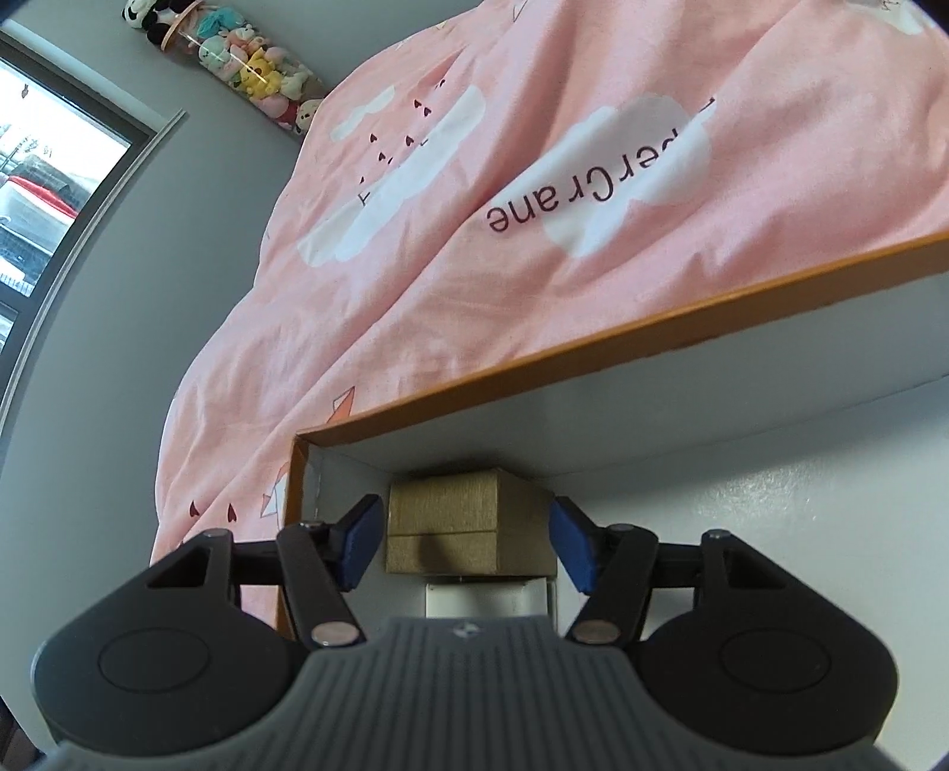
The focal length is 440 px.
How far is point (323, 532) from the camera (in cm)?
9.8
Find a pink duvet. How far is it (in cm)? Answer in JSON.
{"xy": [532, 175], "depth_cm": 24.3}
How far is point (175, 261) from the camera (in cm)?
102.9
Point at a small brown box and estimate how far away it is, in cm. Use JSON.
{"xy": [482, 523], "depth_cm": 16.9}
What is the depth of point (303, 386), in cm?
29.7
